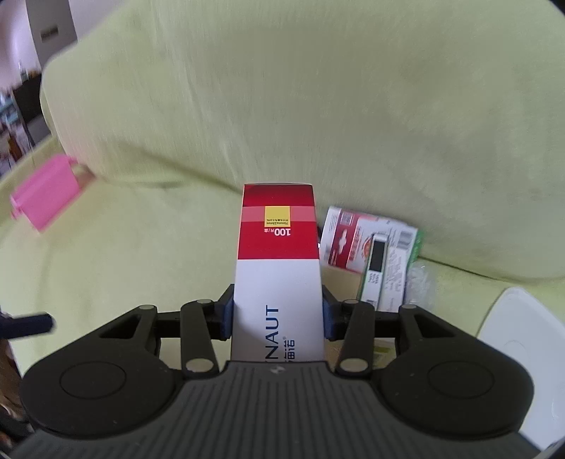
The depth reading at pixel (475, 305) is eleven inches.
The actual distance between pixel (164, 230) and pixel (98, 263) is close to six inches.
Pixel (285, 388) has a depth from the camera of two inches.
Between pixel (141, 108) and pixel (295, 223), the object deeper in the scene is pixel (141, 108).
